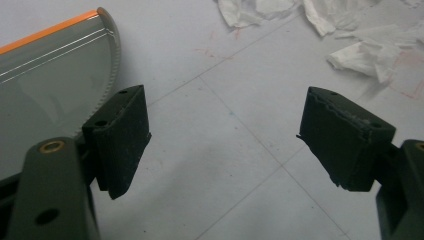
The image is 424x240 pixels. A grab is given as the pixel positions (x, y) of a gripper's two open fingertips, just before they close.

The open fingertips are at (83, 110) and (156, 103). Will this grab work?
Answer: Yes

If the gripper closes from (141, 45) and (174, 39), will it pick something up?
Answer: No

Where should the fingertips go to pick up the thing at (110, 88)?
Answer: [[110, 67], [145, 61]]

